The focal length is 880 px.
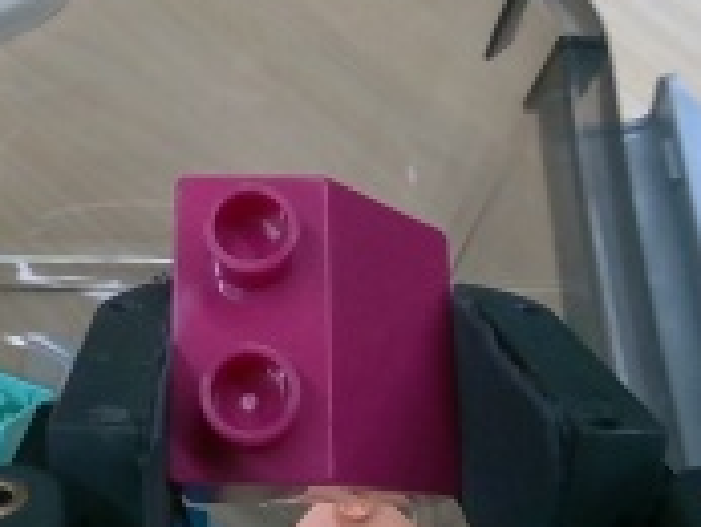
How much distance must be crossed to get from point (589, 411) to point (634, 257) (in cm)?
9.7

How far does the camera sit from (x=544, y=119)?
0.197 metres

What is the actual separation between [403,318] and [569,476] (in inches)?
1.16

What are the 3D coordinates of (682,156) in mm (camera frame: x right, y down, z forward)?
(66, -21, 187)

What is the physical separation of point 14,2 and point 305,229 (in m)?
0.155

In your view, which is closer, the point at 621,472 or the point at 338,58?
the point at 621,472

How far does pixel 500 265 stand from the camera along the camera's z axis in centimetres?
22.0

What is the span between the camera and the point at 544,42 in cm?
19.7

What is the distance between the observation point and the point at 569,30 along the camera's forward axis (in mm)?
192

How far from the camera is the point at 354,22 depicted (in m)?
0.219

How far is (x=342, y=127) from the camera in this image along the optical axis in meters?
0.252

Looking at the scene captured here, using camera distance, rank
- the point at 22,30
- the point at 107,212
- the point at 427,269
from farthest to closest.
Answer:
the point at 107,212
the point at 22,30
the point at 427,269

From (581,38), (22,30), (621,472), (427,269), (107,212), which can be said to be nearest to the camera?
(621,472)

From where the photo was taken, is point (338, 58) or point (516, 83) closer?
point (516, 83)

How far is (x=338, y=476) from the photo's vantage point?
3.38 inches

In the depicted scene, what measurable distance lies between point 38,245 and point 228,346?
0.759ft

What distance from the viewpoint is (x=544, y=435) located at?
7.8 centimetres

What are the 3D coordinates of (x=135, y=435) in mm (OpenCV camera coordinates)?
(-17, 14, 69)

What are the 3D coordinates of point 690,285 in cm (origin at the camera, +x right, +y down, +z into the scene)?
(6.4, 0.4, 17.7)

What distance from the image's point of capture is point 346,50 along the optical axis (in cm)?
22.7

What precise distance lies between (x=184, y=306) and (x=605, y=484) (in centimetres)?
4.4

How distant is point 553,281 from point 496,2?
6.6cm
